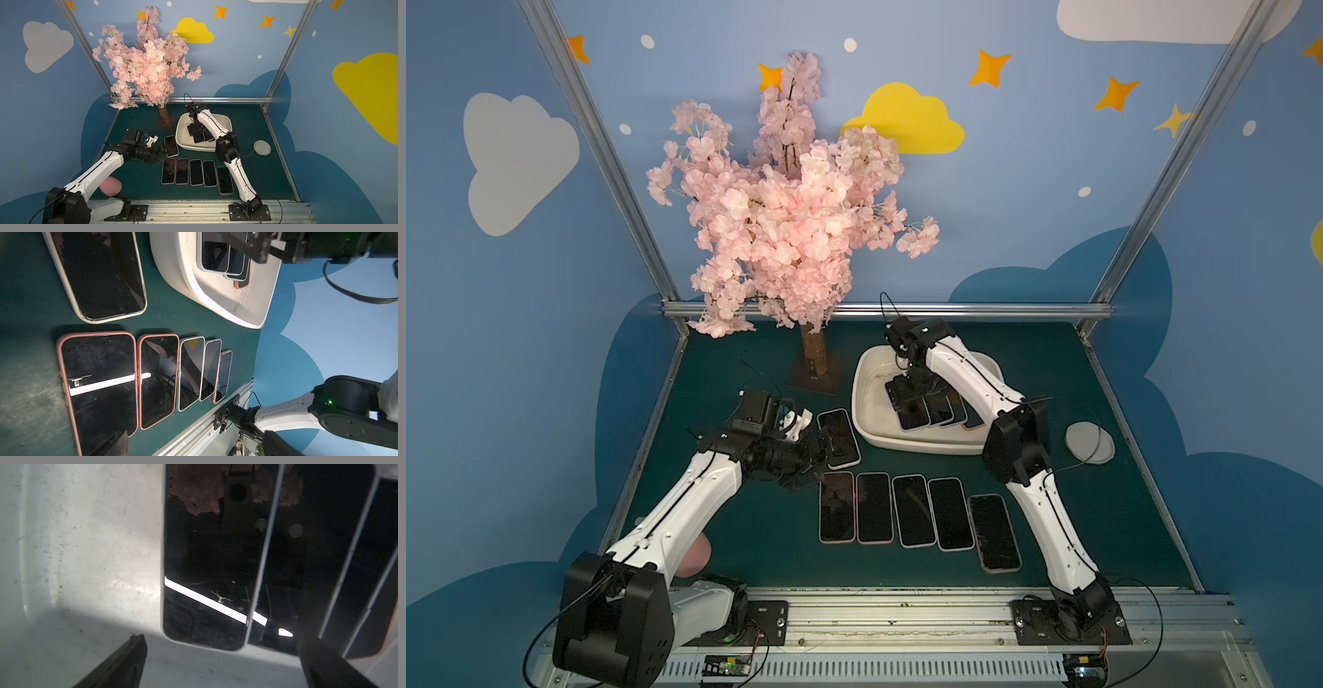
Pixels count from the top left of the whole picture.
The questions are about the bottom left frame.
How far are the tips of the gripper jaws from the top phone at [219, 541]? (in cm) Leave out the unit.
6
